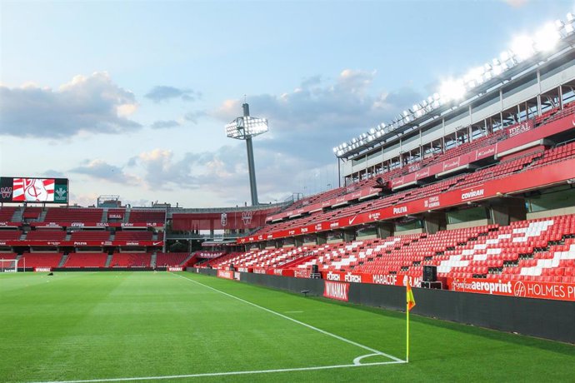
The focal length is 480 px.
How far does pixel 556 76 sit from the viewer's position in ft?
107

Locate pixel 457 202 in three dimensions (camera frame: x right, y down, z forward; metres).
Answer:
(9.61, 0.63, 27.05)

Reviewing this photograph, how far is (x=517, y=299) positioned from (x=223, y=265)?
2370 inches

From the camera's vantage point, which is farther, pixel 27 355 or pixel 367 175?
pixel 367 175

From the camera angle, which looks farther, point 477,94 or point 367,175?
point 367,175

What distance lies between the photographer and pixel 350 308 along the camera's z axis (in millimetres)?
20828

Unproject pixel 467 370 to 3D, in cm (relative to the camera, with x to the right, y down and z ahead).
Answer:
(346, 344, 920)

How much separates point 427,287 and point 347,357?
8467mm

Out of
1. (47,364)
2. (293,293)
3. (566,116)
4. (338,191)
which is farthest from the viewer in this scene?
(338,191)

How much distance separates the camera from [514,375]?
8812 mm

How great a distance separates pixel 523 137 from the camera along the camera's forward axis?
2758cm

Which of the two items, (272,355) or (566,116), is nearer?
(272,355)

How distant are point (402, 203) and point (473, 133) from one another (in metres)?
14.6

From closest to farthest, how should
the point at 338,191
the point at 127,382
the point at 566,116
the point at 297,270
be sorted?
the point at 127,382 → the point at 566,116 → the point at 297,270 → the point at 338,191

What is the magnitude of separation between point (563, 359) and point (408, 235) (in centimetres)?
2387

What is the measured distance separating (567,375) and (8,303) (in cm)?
2394

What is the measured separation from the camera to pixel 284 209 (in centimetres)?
7456

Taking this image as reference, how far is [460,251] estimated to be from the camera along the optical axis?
79.0 feet

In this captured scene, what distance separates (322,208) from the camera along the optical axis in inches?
2265

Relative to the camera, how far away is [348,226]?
139 ft

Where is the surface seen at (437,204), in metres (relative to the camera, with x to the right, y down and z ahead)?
(9.11, 0.79, 29.22)

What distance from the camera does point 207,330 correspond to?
1472 centimetres

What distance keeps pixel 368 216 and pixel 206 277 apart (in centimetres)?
2416
